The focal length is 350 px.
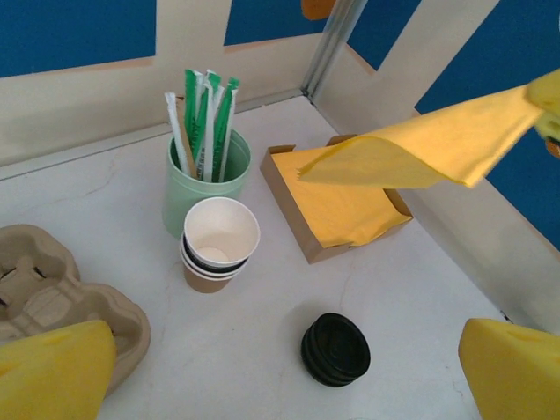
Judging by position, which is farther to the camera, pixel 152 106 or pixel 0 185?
pixel 152 106

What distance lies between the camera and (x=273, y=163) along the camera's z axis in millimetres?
593

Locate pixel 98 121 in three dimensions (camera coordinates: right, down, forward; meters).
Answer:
(-0.299, -0.146, 0.564)

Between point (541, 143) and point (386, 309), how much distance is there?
0.364 metres

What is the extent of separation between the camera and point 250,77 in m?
0.710

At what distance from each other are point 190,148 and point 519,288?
658 mm

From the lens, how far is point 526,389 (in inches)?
2.78

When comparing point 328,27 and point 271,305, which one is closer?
point 271,305

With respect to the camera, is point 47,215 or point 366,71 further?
point 366,71

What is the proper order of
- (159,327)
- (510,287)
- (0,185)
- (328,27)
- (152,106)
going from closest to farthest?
1. (159,327)
2. (0,185)
3. (152,106)
4. (510,287)
5. (328,27)

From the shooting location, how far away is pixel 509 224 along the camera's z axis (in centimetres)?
63.0

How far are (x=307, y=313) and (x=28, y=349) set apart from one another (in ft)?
1.544

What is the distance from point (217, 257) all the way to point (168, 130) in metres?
0.298

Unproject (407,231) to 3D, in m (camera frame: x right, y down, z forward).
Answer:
(0.249, 0.041, 0.676)

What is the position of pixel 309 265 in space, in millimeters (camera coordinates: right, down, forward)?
(48, 90, 565)

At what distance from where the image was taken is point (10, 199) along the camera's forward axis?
47.5 cm

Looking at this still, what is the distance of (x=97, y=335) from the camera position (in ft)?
0.288

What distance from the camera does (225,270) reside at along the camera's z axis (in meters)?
0.401

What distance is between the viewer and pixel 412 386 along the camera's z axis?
0.507 meters

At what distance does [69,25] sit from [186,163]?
22.1cm

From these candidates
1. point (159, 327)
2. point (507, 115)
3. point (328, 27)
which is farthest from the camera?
point (328, 27)

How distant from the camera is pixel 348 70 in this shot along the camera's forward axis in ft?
2.525

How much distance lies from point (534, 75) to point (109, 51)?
0.633 m
